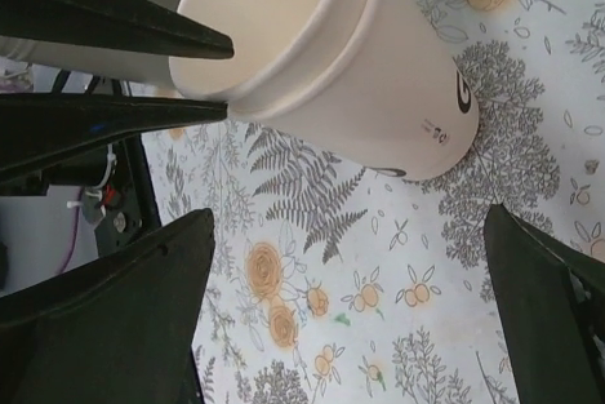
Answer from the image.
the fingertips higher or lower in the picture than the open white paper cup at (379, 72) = lower
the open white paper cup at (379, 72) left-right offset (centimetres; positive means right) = 1
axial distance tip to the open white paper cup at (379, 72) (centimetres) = 5
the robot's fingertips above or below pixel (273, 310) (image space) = above
